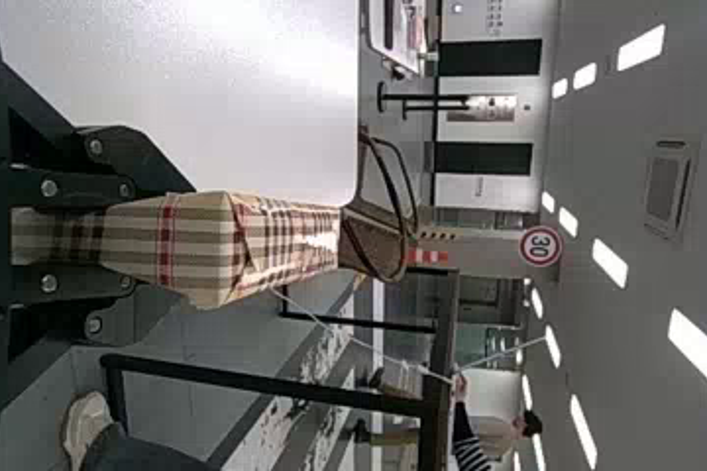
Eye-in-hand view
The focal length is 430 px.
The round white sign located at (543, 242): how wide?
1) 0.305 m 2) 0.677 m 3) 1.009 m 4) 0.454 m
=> 4) 0.454 m
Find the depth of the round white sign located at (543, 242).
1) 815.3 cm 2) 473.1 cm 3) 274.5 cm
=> 2) 473.1 cm
